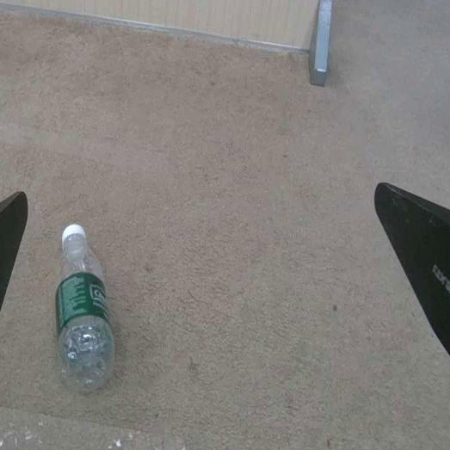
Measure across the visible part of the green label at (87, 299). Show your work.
True span ≈ 5.6 cm
Endpoints: (56, 305), (106, 296)
Apparent span = sqrt((106 - 56)^2 + (305 - 296)^2) = 51 px
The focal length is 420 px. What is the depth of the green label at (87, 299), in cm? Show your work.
Depth = focal length * true span / apparent span = 420 * 5.6 / 51 = 46.1 cm
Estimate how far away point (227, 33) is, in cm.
108.5
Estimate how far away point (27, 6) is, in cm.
108.3
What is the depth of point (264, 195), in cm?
70.8
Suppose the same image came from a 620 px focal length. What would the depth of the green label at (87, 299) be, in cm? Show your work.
Depth = focal length * true span / apparent span = 620 * 5.6 / 51 = 68.1 cm
